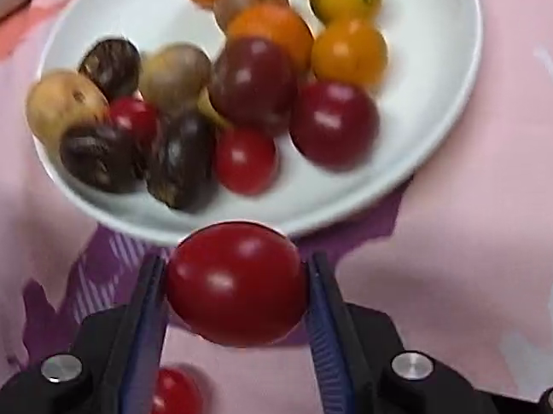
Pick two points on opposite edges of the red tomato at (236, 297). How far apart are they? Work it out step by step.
Actual size ≈ 2.9 cm
Opposite edges: (233, 222), (239, 347)
Size in the image = √((239 − 233)² + (347 − 222)²) = 125 px
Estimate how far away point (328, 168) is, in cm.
24.3
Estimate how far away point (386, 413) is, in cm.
7.1
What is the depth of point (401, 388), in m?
0.07
